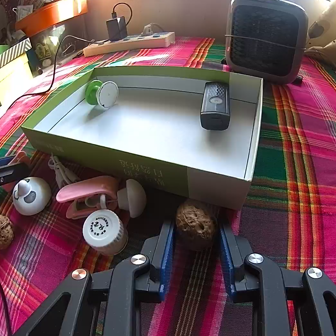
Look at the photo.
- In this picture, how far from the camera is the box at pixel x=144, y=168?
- 5.2 in
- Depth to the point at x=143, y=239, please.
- 5.0 in
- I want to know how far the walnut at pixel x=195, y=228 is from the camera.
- 4.1 in
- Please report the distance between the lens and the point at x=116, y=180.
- 5.6 in
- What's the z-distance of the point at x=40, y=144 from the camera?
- 7.1 in
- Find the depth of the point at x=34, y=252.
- 4.9 in
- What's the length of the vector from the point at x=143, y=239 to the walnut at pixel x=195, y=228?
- 1.6 in
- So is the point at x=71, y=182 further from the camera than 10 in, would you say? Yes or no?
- No
